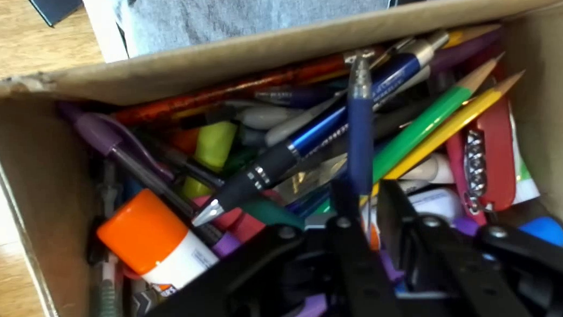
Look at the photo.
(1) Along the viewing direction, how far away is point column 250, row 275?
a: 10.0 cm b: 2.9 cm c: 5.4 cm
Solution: a
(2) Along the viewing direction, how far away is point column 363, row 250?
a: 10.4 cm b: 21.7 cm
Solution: a
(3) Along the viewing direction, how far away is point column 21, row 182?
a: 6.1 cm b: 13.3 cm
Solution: b
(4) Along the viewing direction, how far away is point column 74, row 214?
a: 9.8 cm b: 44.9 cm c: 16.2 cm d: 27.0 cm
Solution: c
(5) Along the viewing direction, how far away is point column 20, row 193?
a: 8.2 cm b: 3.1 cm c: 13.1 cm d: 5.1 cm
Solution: c
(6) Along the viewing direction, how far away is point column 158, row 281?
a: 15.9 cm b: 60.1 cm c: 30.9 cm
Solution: a
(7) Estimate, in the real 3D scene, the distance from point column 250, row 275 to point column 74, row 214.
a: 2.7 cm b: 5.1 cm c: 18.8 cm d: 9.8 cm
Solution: d
